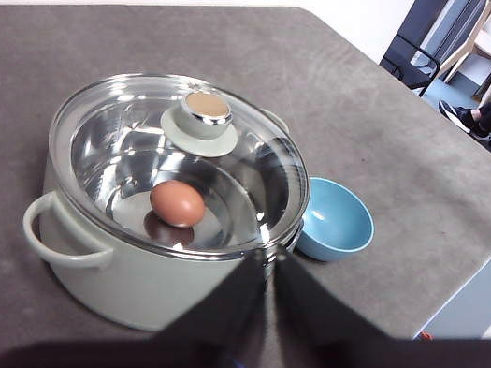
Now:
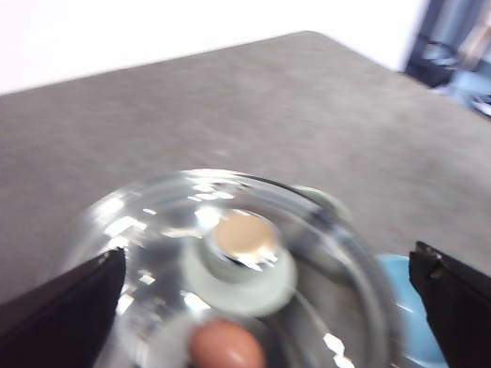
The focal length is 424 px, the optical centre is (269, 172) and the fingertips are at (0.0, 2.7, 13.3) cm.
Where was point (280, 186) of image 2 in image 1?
[241, 100]
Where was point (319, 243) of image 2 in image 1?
[260, 143]
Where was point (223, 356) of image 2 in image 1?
[177, 203]
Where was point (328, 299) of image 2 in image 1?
[257, 183]
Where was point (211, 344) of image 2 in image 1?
[169, 194]
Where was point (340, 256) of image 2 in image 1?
[272, 146]
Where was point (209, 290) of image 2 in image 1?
[176, 138]
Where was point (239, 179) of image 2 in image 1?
[212, 87]
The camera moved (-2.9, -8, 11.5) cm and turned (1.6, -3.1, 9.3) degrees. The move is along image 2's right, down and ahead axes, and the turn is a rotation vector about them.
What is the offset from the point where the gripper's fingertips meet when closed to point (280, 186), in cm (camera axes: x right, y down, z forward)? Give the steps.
Same point in image 1: (241, 100)
Lens distortion: small
With the camera's turn undone = (241, 100) rotated by (-1.6, 3.1, -9.3) degrees = (254, 116)
Disparity in y = 116 - 186 = -70 px
Pixels from centre = 116 - 172 = -56 px
Depth = (focal length × move down - pixels from centre × move ahead) / disparity = (424 × (-8) - (-56) × 11.5) / (-70) = (-3392 - (-644)) / (-70) = -2748 / (-70) = 39.3 cm
Right of the camera ≈ 0.9 cm
Down from the camera ≈ 1.4 cm
Offset = (right, down, depth) - fingertips = (0.9, 1.4, 39.3) - (0.0, 2.7, 13.3) = (0.9, -1.3, 26.0) cm
Between the fingers? no
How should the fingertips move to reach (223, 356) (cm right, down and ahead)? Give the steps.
Same point in image 1: (177, 203)
Lens distortion: small
With the camera's turn undone = (177, 203) rotated by (-1.6, 3.1, -9.3) degrees = (208, 227)
Disparity in y = 227 - 356 = -129 px
Pixels from centre = 227 - 172 = 55 px
Depth = (focal length × move down - pixels from centre × move ahead) / disparity = (424 × (-8) - 55 × 11.5) / (-129) = (-3392 - 632.5) / (-129) = -4024.5 / (-129) = 31.2 cm
Right of the camera = (x - centre x) × depth / focal length = (223 - 269) × 31.2 / 424 = -3.4 cm
Down from the camera = (y - centre y) × depth / focal length = (356 - 172) × 31.2 / 424 = 13.5 cm
Offset = (right, down, depth) - fingertips = (-3.4, 13.5, 31.2) - (0.0, 2.7, 13.3) = (-3.4, 10.8, 17.9) cm
Between the fingers? no
